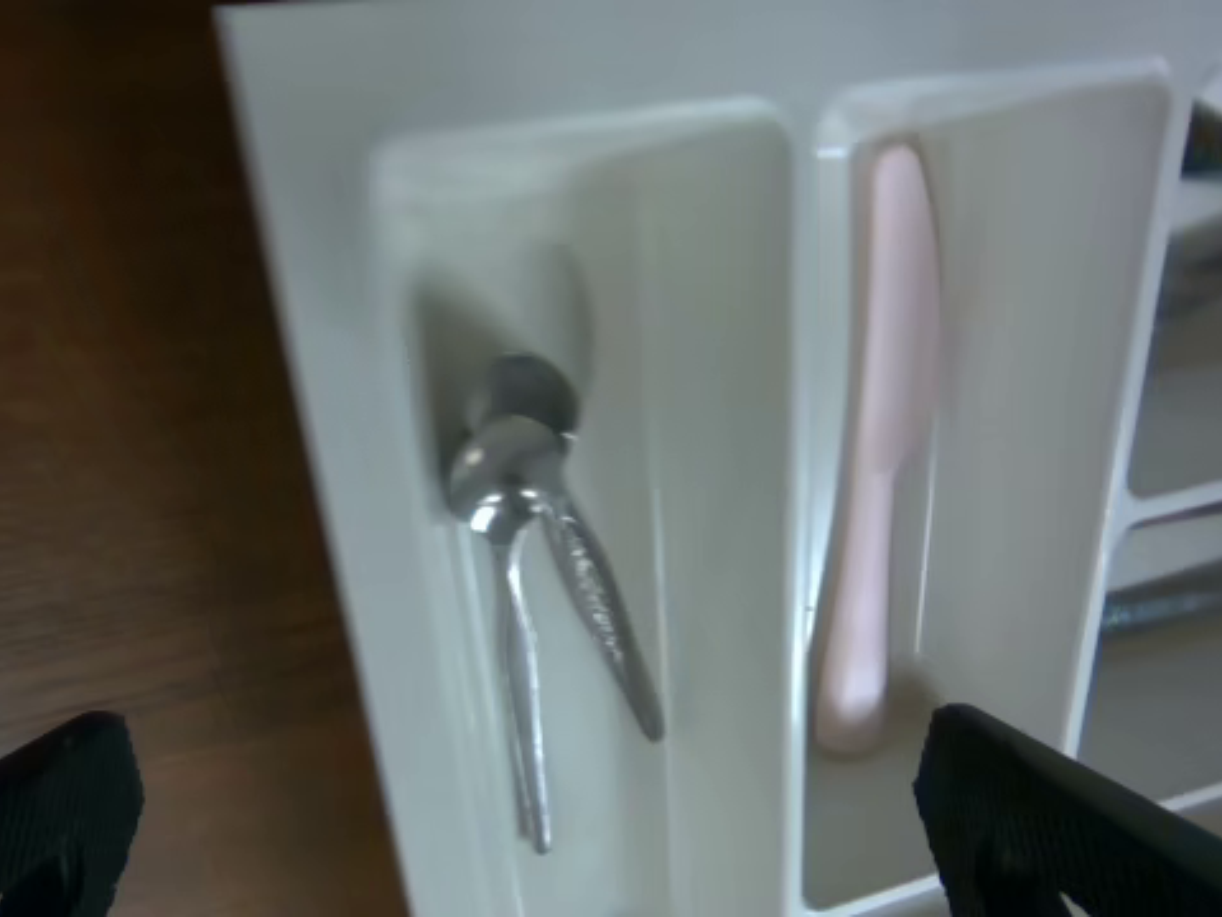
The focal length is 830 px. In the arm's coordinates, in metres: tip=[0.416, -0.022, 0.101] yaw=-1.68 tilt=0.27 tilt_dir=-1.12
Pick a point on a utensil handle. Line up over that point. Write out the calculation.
Utensil handle: pixel (518, 632)
Going straight down, the gripper lands at: (431, 479)
Offset right in the image ≈ 0.023 m
Offset up in the image ≈ -0.049 m
Image right, in the arm's axes = (cos(yaw), sin(yaw)) = (cos(-1.68), sin(-1.68)) = (-0.109, -0.994)
Image up, in the arm's axes = (-sin(yaw), cos(yaw)) = (0.994, -0.109)
Move = offset right × image right + offset up × image up = 0.023 × (-0.109, -0.994) + (-0.049) × (0.994, -0.109) = (-0.051, -0.018) m
New position = tip + move = (0.416, -0.022) + (-0.051, -0.018) = (0.365, -0.040) m
Length of the move = √((-0.051)² + (-0.018)²) = 0.054 m
Already lined up (within 0.02 m)? 0.054 ≥ 0.02, so no
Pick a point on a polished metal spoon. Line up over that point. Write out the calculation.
Polished metal spoon: pixel (523, 398)
Going straight down, the gripper lands at: (431, 479)
Offset right in the image ≈ 0.020 m
Offset up in the image ≈ 0.018 m
Image right, in the arm's axes = (cos(yaw), sin(yaw)) = (cos(-1.68), sin(-1.68)) = (-0.109, -0.994)
Image up, in the arm's axes = (-sin(yaw), cos(yaw)) = (0.994, -0.109)
Move = offset right × image right + offset up × image up = 0.020 × (-0.109, -0.994) + 0.018 × (0.994, -0.109) = (0.016, -0.022) m
New position = tip + move = (0.416, -0.022) + (0.016, -0.022) = (0.432, -0.044) m
Length of the move = √(0.016² + (-0.022)²) = 0.027 m
Already lined up (within 0.02 m)? 0.027 ≥ 0.02, so no
